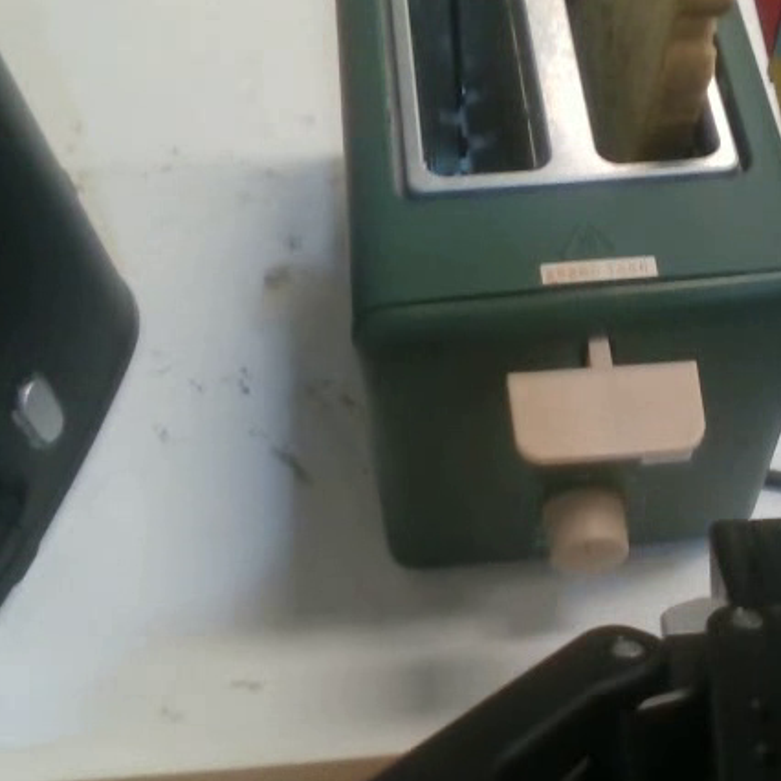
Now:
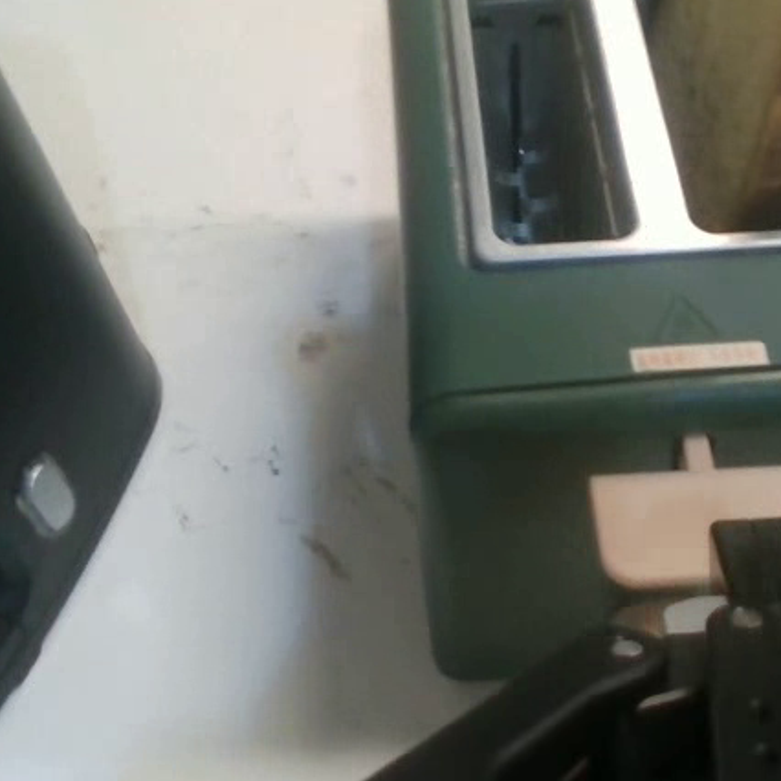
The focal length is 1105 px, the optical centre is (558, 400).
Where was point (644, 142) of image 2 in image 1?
[558, 83]
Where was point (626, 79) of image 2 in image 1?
[544, 26]
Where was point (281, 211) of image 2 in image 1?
[244, 151]
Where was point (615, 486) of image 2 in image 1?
[528, 382]
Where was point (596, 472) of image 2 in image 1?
[513, 370]
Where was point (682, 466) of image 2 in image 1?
[587, 365]
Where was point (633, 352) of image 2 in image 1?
[542, 268]
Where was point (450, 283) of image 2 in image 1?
[385, 210]
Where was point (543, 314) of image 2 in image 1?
[466, 236]
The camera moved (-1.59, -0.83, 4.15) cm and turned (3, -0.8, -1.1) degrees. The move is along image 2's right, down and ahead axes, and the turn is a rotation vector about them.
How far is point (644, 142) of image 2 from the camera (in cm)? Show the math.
In image 1: (558, 83)
Lens distortion: small
Corrected for the turn = (558, 83) rotated by (-3, 0.8, 1.1) degrees = (579, 145)
Disparity in x = 579 − 644 = -65 px
Pixels from centre = 579 − 558 = 21 px
Depth = (focal length × move right − pixels from centre × move ahead) ÷ disparity = (1105 × (-1.59) − 21 × 4.15) ÷ (-65) = (-1756.95 − 87.15) ÷ (-65) = -1844.1 ÷ (-65) = 28.4 cm
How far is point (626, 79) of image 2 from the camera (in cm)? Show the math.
In image 1: (544, 26)
Lens distortion: small
Corrected for the turn = (544, 26) rotated by (-3, 0.8, 1.1) degrees = (566, 89)
Disparity in x = 566 − 626 = -60 px
Pixels from centre = 566 − 558 = 8 px
Depth = (focal length × move right − pixels from centre × move ahead) ÷ disparity = (1105 × (-1.59) − 8 × 4.15) ÷ (-60) = (-1756.95 − 33.2) ÷ (-60) = -1790.15 ÷ (-60) = 29.8 cm
